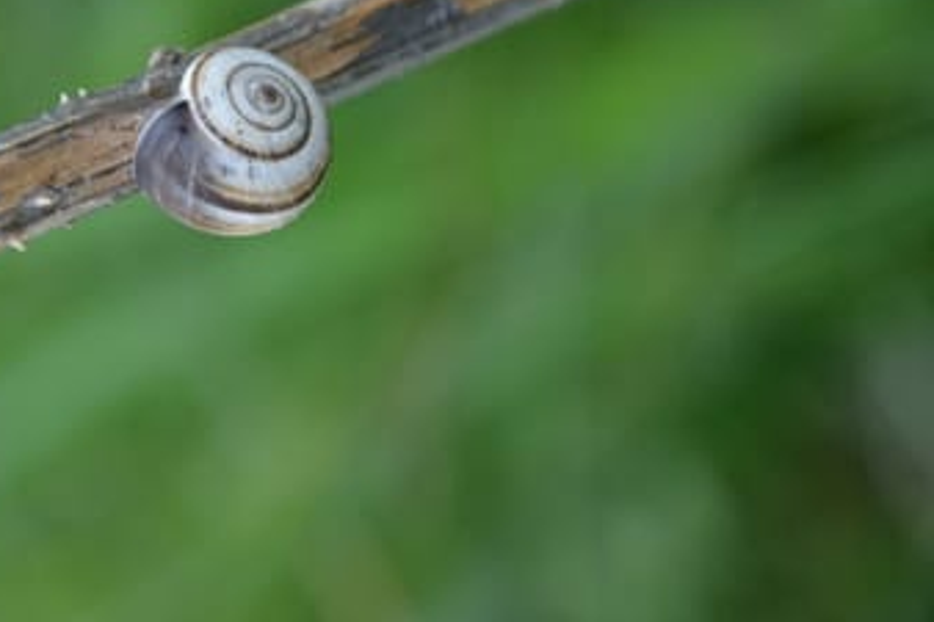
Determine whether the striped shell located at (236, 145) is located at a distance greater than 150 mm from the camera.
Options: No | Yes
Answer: Yes
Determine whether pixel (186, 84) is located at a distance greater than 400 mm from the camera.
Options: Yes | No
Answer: No
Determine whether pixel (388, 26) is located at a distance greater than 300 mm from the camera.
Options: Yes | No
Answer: No
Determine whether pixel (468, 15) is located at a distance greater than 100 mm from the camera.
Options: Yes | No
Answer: Yes
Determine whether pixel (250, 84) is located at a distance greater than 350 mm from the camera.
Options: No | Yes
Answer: No
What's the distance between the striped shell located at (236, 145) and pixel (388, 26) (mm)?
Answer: 18 mm
